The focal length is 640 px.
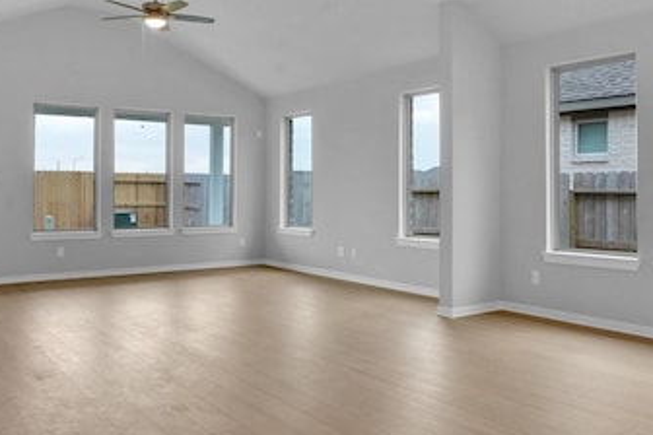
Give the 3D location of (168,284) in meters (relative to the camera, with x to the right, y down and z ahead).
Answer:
(-1.98, 0.84, 8.06)

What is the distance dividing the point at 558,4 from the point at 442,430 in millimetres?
3898

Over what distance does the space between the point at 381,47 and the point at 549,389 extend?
4.65m

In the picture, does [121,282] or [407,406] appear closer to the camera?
[407,406]

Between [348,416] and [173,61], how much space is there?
23.9 feet

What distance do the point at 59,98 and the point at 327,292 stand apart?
443 centimetres

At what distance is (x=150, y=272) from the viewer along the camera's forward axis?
912cm

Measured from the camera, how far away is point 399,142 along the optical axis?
24.7ft

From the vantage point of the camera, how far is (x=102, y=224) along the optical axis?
8.84 m

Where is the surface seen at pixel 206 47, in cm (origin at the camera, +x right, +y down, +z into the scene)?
(-168, -241, 902)

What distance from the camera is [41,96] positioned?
835 centimetres

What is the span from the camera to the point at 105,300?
22.6 feet

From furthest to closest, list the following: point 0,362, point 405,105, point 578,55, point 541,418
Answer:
point 405,105, point 578,55, point 0,362, point 541,418

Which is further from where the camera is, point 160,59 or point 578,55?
point 160,59

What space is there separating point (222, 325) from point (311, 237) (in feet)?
12.0

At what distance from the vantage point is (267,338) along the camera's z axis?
5.03 m

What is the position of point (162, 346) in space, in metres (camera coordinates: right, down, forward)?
(-1.22, 0.96, 4.79)

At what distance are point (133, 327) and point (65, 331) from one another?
0.53 metres

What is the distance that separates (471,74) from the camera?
5895mm

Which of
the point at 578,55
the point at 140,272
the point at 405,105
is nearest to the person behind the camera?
the point at 578,55

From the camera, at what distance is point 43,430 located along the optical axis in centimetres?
310

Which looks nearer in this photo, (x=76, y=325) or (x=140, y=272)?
(x=76, y=325)

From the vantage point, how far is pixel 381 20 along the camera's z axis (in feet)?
22.0
